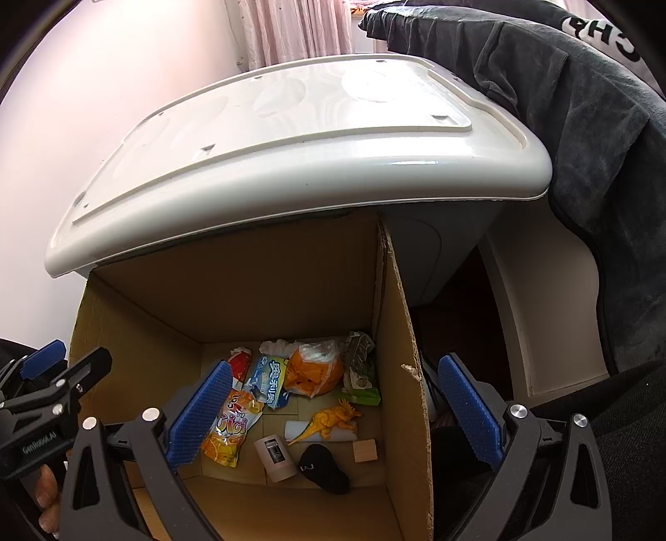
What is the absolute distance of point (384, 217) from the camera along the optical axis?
18.8 centimetres

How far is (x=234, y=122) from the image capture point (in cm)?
22.5

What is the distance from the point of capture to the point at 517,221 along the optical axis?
0.945 ft

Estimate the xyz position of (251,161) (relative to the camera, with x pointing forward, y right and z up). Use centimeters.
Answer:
(17.0, -6.5, 9.7)

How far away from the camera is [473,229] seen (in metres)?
0.24

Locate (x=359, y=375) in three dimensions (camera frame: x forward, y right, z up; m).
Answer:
(0.386, 0.035, -0.137)

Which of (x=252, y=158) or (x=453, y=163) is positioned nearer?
(x=453, y=163)

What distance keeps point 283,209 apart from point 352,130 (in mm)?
89

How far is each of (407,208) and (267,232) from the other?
4.50 inches

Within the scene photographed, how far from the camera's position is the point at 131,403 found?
0.25m

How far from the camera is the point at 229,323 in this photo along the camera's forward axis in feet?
1.22

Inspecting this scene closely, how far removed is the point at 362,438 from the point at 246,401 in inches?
8.01

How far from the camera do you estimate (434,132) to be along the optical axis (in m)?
0.17

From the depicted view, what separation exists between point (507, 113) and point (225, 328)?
50.0cm

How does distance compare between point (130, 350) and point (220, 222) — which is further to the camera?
point (130, 350)

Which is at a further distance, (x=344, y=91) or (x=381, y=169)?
(x=344, y=91)

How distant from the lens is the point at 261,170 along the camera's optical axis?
150 mm

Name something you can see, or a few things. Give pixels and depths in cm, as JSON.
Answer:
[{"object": "small wooden block", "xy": [365, 451], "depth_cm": 33.3}, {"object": "blue wrapper", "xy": [268, 381], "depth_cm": 38.1}, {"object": "white tube", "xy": [274, 455], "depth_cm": 34.0}, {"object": "orange juice pouch", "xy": [231, 428], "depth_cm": 36.2}, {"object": "black sock", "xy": [325, 465], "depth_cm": 31.7}, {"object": "yellow toy dinosaur", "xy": [333, 418], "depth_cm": 36.4}]
